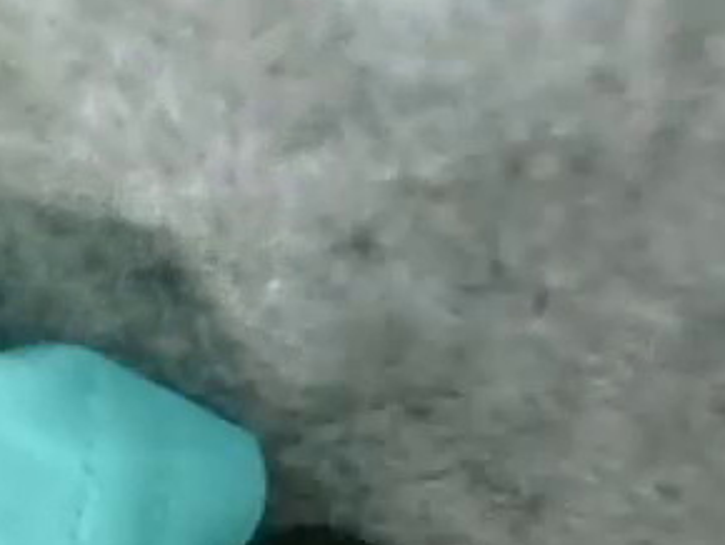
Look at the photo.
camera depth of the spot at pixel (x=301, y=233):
102 millimetres
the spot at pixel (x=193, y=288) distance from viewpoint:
106 millimetres
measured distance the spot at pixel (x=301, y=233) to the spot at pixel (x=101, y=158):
19 millimetres
